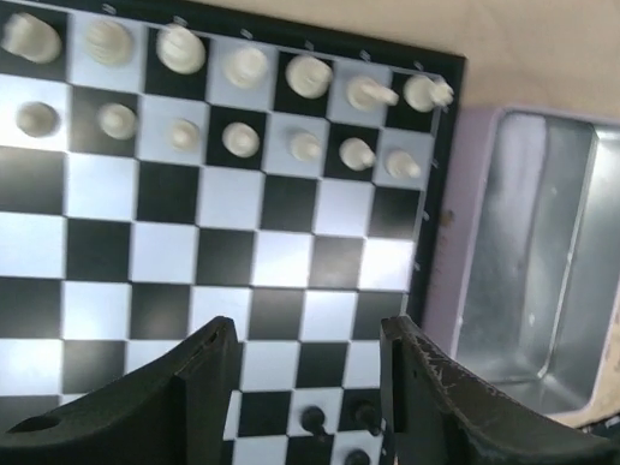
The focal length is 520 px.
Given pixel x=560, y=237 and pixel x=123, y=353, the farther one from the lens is pixel x=560, y=237.
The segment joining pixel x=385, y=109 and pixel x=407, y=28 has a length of 52 mm.
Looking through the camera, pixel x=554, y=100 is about 327 mm away.
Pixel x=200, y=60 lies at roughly 252 mm from the camera.
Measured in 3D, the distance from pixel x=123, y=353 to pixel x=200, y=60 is 157 mm.
